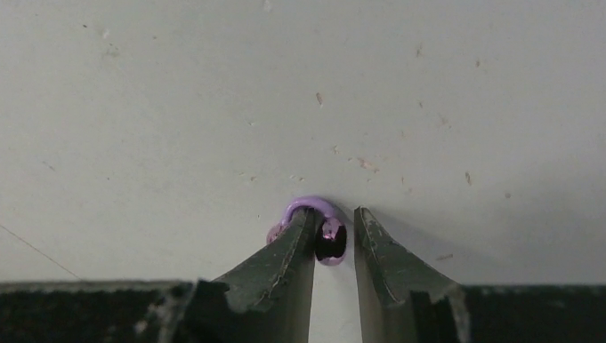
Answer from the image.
What distance is the surface at column 484, row 186 from the camera at?
Options: 0.14 m | 0.09 m
0.14 m
What depth would a depth sensor at the camera report for the surface at column 34, row 21?
Options: 0.06 m | 0.27 m | 0.56 m | 0.13 m
0.13 m
The surface at column 61, row 36 is how far from the camera?
Options: 0.03 m | 0.06 m | 0.13 m
0.13 m
What's the depth to the surface at column 383, row 130?
Options: 0.06 m | 0.03 m | 0.01 m | 0.13 m
0.13 m
Give me the depth of the surface at column 6, row 255.
Options: 0.39 m | 0.18 m
0.18 m
camera to the surface at column 123, row 19 distance pls
Options: 0.13 m | 0.08 m | 0.20 m
0.13 m
